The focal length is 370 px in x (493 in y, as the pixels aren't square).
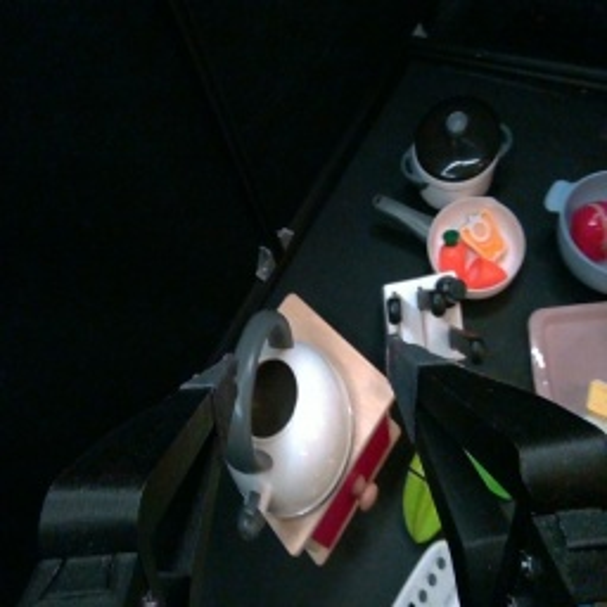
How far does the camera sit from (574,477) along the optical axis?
0.071m

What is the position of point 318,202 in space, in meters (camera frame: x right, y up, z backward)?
(0.024, 0.130, -0.623)

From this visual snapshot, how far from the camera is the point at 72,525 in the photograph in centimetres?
6.9

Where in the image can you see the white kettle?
(297, 432)

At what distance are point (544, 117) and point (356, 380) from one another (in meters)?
0.488

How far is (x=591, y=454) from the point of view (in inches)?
2.86

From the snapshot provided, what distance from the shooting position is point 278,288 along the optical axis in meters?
0.583

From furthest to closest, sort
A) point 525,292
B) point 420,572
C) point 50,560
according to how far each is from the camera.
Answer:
point 525,292 > point 420,572 > point 50,560

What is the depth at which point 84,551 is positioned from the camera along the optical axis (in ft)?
0.225

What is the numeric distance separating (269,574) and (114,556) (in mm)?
408

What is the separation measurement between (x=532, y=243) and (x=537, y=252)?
0.013 meters

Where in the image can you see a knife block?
(430,304)

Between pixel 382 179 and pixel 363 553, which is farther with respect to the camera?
pixel 382 179

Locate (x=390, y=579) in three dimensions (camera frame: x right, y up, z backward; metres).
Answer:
(0.091, -0.219, -0.394)

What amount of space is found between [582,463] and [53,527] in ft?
0.333

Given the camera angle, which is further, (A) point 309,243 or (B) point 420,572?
(A) point 309,243

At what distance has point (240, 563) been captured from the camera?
439 mm

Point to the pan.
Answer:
(463,250)

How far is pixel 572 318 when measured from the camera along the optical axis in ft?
1.489

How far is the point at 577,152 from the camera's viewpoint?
546 millimetres
